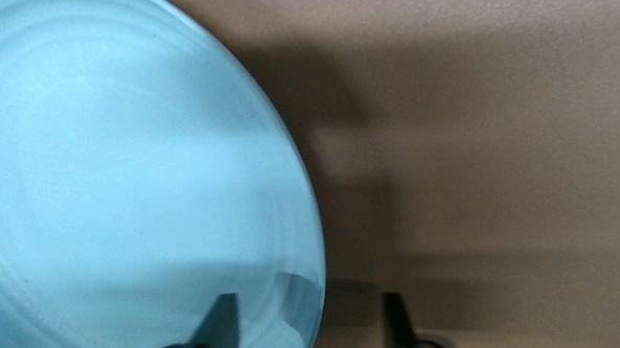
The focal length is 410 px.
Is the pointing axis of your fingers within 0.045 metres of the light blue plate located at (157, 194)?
No
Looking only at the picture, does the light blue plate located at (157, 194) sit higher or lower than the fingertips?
Higher
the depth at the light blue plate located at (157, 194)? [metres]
0.167
